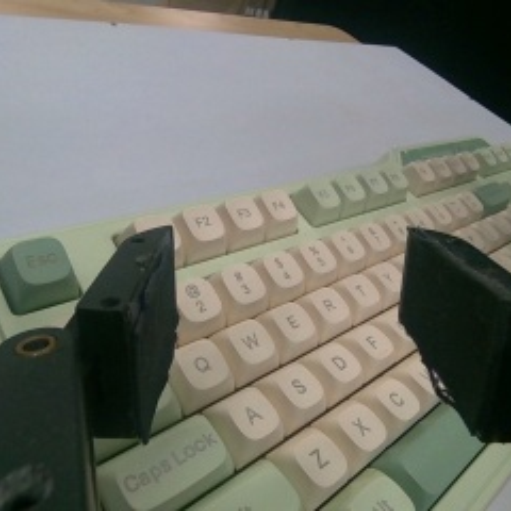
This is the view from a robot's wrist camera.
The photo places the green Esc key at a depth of five inches.
